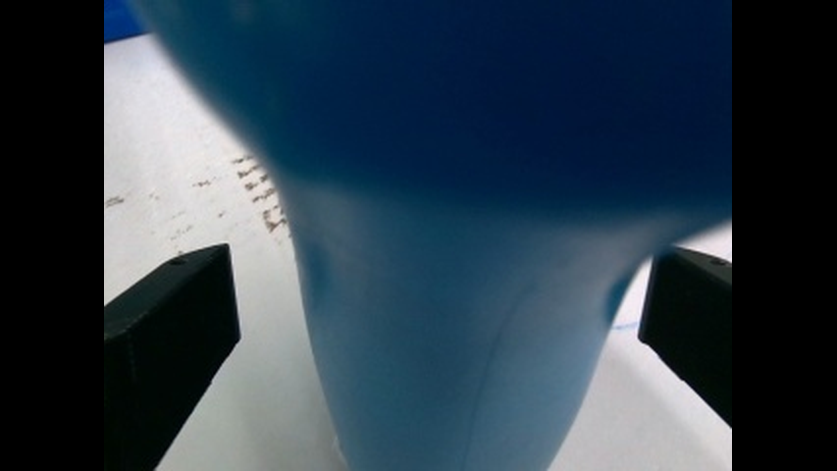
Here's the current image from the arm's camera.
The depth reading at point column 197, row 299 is 7.7 cm.
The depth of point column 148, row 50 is 30.8 cm.
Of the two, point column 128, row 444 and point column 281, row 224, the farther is point column 281, row 224.
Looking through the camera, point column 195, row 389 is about 7.5 cm away.
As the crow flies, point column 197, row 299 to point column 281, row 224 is 12.5 cm.
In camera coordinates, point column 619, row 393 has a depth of 15.2 cm.
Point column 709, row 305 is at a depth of 8.0 cm.
